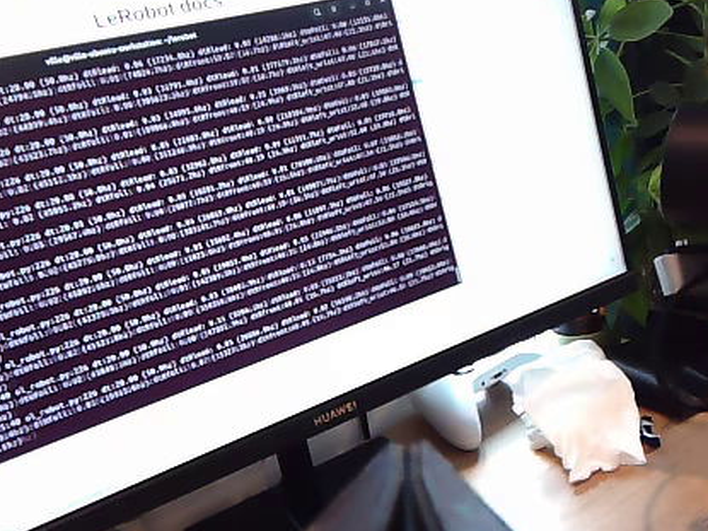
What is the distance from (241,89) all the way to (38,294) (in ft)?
0.539

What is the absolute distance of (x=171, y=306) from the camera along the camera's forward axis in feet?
1.481

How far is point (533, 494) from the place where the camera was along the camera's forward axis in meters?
0.565

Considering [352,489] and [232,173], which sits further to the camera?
[232,173]

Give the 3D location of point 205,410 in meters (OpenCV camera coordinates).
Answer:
(-0.088, 0.087, 0.461)

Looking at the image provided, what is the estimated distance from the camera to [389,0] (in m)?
0.510

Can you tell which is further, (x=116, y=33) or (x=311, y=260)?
(x=311, y=260)

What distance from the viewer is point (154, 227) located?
0.447 meters

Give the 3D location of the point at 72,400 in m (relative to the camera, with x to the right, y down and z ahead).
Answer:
(-0.155, 0.075, 0.430)

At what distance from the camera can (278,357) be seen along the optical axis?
1.575 ft

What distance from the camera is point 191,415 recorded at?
0.458 metres

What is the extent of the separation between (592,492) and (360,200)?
0.273 meters

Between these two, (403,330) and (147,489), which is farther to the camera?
(403,330)

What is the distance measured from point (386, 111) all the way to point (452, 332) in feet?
0.515

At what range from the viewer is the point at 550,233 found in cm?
57.1

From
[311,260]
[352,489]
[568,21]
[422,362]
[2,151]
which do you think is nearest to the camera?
[352,489]

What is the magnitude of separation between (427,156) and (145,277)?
20.2 cm

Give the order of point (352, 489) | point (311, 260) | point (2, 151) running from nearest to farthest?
1. point (352, 489)
2. point (2, 151)
3. point (311, 260)

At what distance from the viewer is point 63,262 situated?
1.402 feet

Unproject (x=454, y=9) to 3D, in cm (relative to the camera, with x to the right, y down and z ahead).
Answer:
(6.9, -17.4, 53.1)

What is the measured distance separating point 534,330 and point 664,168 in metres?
0.208

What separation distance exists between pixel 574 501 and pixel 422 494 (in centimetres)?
47.9

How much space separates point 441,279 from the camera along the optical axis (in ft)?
1.739
